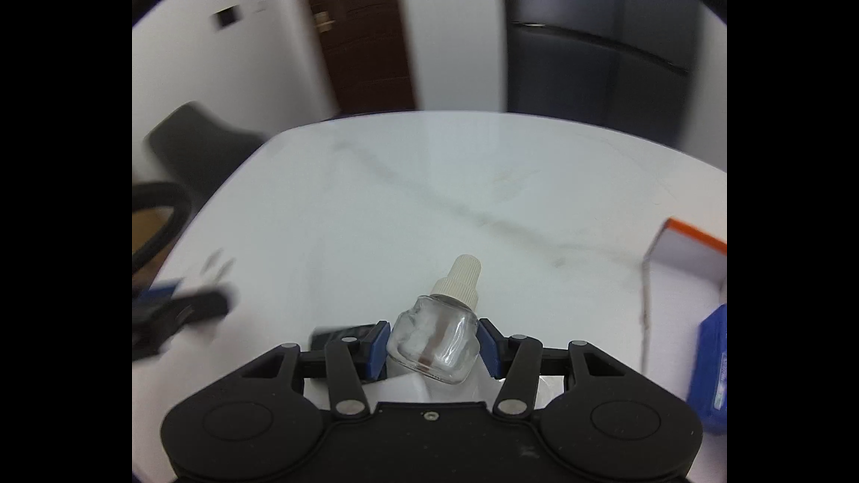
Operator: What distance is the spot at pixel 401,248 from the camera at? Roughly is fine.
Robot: 9 inches
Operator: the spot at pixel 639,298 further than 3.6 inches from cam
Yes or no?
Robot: yes
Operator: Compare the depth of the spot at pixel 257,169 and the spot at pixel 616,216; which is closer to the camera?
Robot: the spot at pixel 616,216
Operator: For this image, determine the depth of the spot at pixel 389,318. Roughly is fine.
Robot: 7 inches
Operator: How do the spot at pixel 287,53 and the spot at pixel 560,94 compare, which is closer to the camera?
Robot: the spot at pixel 560,94
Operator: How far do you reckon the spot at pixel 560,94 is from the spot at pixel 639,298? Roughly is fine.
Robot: 42 inches
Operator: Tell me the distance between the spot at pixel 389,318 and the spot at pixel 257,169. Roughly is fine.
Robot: 13 inches
